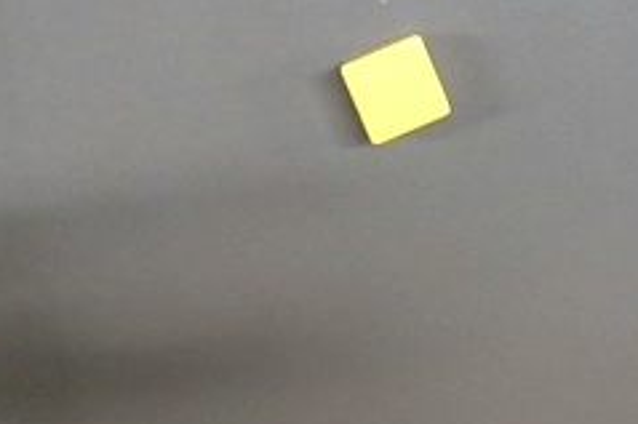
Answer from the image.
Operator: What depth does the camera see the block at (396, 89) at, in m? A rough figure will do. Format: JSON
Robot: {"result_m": 0.61}
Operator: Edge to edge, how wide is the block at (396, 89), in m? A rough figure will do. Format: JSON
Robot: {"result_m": 0.05}
